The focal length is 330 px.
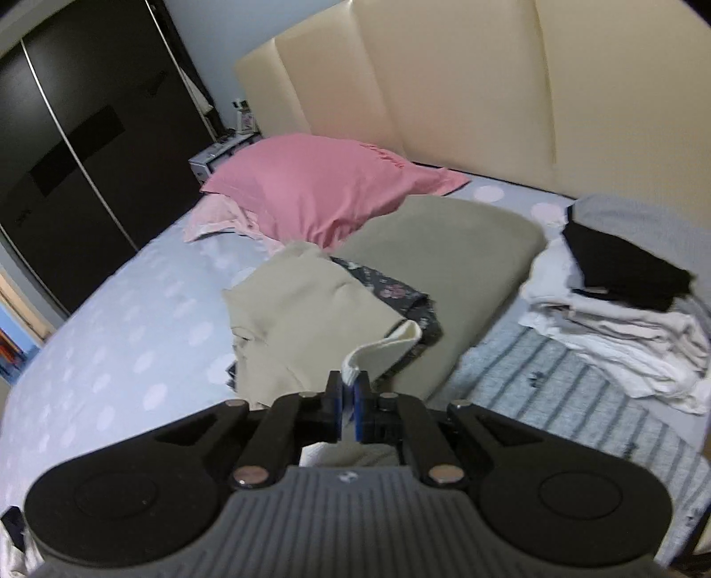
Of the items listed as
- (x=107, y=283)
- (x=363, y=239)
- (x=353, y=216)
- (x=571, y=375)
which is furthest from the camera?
(x=107, y=283)

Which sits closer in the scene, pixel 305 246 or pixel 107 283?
pixel 305 246

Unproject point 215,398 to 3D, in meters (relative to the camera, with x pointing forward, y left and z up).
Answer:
(0.564, 0.253, -0.182)

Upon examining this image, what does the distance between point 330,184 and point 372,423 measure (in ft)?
2.416

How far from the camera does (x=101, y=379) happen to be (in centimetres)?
72.8

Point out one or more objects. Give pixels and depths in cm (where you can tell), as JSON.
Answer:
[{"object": "cream headboard", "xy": [444, 89], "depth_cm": 69.3}, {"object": "cream sleeve cuff", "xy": [385, 349]}, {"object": "olive pillow", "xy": [453, 258], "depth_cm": 52.8}]

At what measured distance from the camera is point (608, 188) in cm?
53.4

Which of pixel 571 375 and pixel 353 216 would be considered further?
pixel 353 216

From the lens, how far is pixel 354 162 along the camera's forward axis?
0.804 metres

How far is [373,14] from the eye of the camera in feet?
2.100

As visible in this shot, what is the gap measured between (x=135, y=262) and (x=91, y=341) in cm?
46.5

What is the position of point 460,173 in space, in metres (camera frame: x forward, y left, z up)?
(0.843, -0.298, 0.350)

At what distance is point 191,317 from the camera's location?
30.67 inches

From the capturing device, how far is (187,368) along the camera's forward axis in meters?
0.647

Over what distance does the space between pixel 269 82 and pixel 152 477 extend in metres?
1.521

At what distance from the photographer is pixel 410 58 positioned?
0.690 meters

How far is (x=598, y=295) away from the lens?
0.321 m

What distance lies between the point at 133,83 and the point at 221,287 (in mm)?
2016
